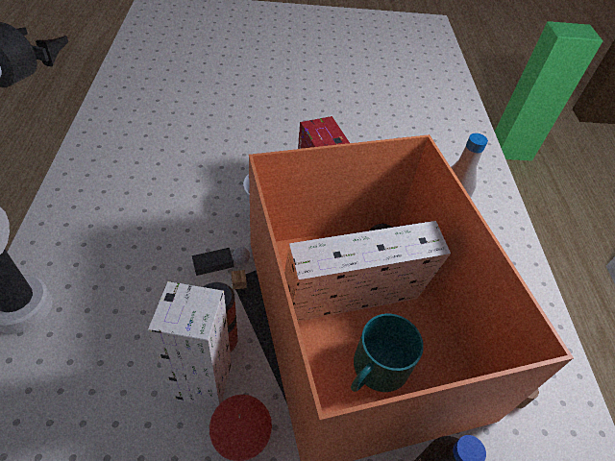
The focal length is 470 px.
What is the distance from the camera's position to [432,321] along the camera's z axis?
2.626 feet

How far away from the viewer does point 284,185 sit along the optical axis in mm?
775

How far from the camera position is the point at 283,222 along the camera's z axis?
84.6cm

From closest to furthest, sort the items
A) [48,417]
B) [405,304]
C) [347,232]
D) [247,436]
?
[247,436] → [48,417] → [405,304] → [347,232]

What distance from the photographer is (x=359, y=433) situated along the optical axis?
0.549 m

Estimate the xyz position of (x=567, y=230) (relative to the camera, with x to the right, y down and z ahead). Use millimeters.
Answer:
(1091, 2, 1982)

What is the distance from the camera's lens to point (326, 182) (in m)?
0.795

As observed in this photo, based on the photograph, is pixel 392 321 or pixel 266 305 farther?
pixel 266 305

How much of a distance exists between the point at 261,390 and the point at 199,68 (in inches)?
34.59

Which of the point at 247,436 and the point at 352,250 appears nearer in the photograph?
the point at 247,436

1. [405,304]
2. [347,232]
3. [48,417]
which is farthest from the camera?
[347,232]

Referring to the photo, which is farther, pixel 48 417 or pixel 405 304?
pixel 405 304

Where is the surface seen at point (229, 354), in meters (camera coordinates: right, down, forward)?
(-0.114, 0.181, 0.688)

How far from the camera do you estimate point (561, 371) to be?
0.766m

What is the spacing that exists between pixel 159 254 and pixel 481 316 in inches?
21.79

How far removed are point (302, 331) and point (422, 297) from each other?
8.84 inches

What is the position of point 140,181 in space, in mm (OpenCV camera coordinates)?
(-340, -101, 963)

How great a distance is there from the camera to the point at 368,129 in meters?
1.133

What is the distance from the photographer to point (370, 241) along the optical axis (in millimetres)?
688

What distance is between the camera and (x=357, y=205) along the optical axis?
86.2cm

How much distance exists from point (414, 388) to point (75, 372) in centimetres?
51.0

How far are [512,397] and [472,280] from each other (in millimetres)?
173

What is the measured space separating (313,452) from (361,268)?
9.61 inches
